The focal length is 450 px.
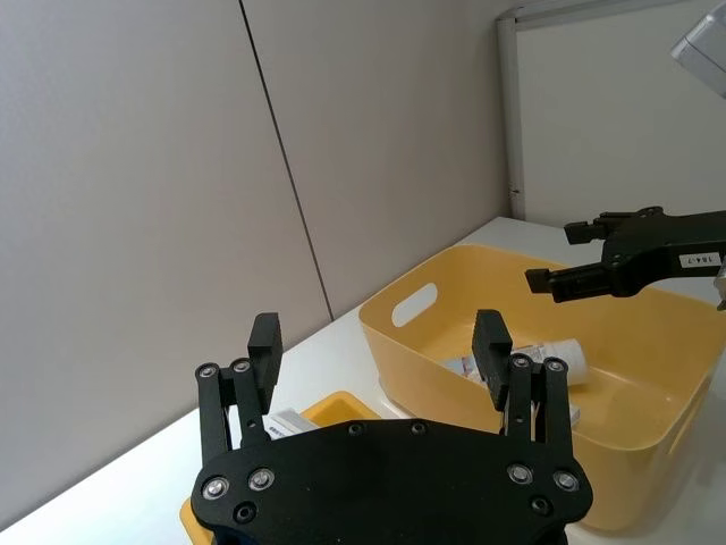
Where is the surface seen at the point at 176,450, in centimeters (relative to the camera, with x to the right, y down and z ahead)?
(-22.0, 21.0, 52.6)

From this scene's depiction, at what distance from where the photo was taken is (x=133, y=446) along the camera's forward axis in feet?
1.763

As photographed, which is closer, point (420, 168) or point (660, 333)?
point (660, 333)

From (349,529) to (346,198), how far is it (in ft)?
1.956

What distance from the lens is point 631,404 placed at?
45.7 centimetres

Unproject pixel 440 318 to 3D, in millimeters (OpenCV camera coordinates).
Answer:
(105, 60, 597)

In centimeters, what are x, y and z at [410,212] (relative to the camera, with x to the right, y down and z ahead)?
(8.4, -10.5, 77.3)

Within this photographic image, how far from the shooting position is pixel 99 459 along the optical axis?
51.0cm

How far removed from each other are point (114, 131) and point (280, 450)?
0.427 m

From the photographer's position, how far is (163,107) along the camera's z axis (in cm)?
45.9

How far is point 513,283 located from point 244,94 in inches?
15.27

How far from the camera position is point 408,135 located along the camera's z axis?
70.5cm

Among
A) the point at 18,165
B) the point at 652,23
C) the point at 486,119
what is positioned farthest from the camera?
the point at 486,119

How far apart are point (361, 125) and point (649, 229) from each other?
0.438 m

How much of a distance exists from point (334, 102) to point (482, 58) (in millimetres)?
331

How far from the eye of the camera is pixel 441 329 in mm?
604

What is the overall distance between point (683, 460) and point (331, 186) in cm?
51.2

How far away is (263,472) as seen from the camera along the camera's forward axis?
4.52 inches

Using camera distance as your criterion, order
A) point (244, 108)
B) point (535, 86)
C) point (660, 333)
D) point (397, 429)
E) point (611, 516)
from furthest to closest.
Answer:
point (535, 86) → point (244, 108) → point (660, 333) → point (611, 516) → point (397, 429)

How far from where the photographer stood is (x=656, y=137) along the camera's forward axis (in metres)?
0.645

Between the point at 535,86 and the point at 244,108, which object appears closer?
the point at 244,108

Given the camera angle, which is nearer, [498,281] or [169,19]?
[169,19]

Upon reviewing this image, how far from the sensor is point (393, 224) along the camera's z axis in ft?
2.485
